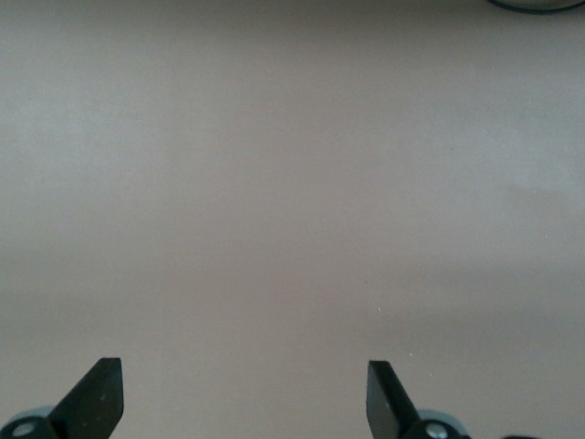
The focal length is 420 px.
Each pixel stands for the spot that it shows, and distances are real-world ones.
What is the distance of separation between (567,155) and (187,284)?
54.4 cm

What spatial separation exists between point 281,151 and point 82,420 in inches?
18.38

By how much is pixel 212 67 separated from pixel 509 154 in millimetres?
415

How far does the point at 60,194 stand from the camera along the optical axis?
552mm

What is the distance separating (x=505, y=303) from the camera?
1.920ft

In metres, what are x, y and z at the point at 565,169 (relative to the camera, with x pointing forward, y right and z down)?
(0.574, 0.368, -0.068)

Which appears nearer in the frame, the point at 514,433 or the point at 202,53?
the point at 202,53

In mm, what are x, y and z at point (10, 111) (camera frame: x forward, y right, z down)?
(541, -379, -144)

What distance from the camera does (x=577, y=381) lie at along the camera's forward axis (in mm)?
597

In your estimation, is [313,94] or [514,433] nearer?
[313,94]

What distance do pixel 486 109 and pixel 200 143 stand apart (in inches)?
15.14

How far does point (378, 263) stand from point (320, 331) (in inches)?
4.85

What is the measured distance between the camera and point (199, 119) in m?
0.551

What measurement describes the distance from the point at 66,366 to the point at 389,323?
45.4cm

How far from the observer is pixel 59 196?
0.552 metres

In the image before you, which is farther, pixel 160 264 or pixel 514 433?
pixel 514 433

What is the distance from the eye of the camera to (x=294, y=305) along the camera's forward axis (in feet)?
1.886

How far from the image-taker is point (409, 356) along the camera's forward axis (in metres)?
0.587

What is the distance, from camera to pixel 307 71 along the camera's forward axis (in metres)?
0.551

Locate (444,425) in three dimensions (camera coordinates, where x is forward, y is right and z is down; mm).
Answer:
(109, 39, 53)

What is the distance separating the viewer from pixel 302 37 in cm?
54.7
